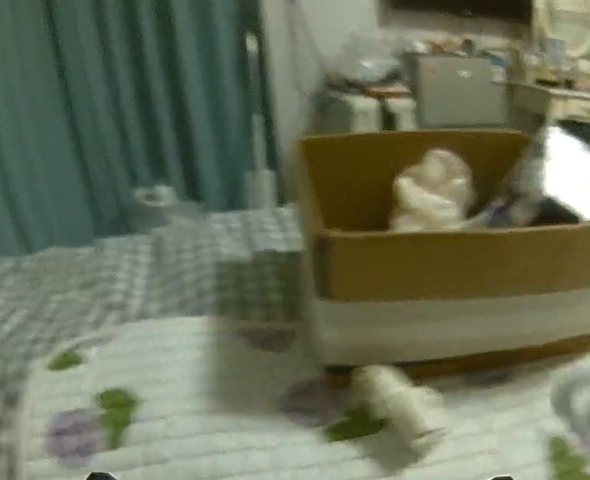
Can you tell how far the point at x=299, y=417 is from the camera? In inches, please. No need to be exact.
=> 10 in
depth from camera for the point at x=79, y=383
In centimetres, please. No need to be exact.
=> 29 cm
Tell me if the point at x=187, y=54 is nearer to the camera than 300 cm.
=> Yep
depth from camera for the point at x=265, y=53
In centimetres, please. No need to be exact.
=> 197 cm
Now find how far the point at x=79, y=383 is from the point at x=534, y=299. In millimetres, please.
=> 301 mm
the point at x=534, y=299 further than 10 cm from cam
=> Yep
